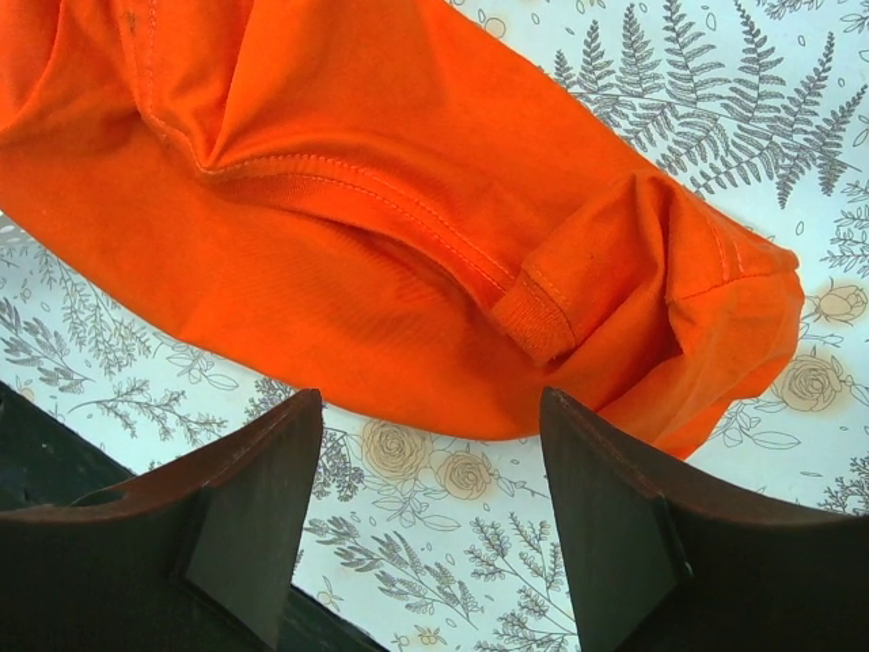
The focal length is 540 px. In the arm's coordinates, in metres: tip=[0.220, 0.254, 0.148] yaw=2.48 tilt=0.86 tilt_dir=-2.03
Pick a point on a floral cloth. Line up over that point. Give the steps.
Floral cloth: at (432, 535)
Where the gripper would land: (482, 366)
Offset right in the picture ≈ -0.033 m
Offset up in the picture ≈ -0.098 m
Picture right, in the arm's axes = (cos(yaw), sin(yaw)) = (cos(2.48), sin(2.48)) = (-0.789, 0.614)
Picture up, in the arm's axes = (-sin(yaw), cos(yaw)) = (-0.614, -0.789)
Move = offset right × picture right + offset up × picture up = -0.033 × (-0.789, 0.614) + (-0.098) × (-0.614, -0.789) = (0.086, 0.057) m
Goal = tip + move = (0.220, 0.254) + (0.086, 0.057) = (0.306, 0.311) m
Length of the move = √(0.086² + 0.057²) = 0.103 m
Lined up before the move (within 0.02 m)? 0.103 ≥ 0.02, so no
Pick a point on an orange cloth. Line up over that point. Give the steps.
Orange cloth: at (342, 193)
Where the gripper would land: (482, 366)
Offset right in the picture ≈ -0.062 m
Offset up in the picture ≈ 0.077 m
Picture right, in the arm's axes = (cos(yaw), sin(yaw)) = (cos(2.48), sin(2.48)) = (-0.789, 0.614)
Picture up, in the arm's axes = (-sin(yaw), cos(yaw)) = (-0.614, -0.789)
Move = offset right × picture right + offset up × picture up = -0.062 × (-0.789, 0.614) + 0.077 × (-0.614, -0.789) = (0.002, -0.099) m
Goal = tip + move = (0.220, 0.254) + (0.002, -0.099) = (0.222, 0.155) m
Length of the move = √(0.002² + (-0.099)²) = 0.099 m
Lined up before the move (within 0.02 m)? 0.099 ≥ 0.02, so no
